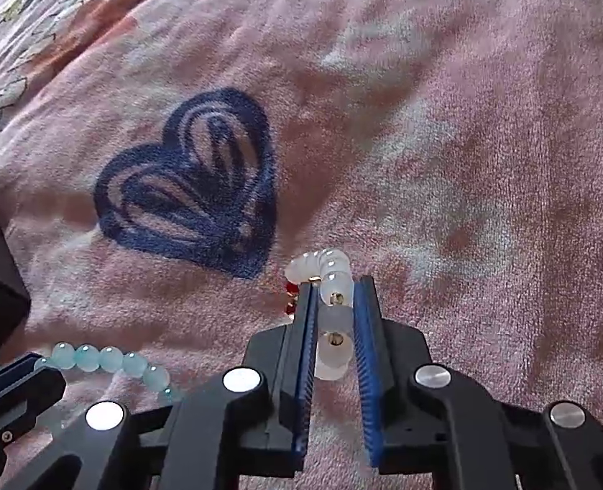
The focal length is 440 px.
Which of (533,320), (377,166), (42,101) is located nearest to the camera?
(533,320)

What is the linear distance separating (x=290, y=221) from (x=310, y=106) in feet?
0.209

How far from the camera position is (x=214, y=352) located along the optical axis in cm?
18.8

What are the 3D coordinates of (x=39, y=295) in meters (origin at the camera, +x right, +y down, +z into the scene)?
(-0.160, 0.036, 0.236)

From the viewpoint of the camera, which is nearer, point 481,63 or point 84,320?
point 481,63

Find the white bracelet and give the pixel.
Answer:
(329, 303)

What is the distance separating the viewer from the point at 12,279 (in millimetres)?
238

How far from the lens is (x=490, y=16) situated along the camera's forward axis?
0.200 meters

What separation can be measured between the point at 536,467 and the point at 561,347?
0.291 feet

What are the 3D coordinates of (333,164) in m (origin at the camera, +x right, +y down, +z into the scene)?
(0.015, -0.038, 0.205)

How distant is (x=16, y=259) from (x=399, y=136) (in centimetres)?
26.0

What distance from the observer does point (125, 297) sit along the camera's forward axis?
0.699 ft

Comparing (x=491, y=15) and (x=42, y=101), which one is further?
(x=42, y=101)

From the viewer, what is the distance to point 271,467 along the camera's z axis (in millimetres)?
73

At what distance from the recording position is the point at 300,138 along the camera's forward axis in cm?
21.6

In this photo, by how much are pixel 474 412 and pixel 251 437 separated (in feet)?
0.130

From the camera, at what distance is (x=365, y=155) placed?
0.201 metres

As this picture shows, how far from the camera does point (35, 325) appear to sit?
0.743 feet
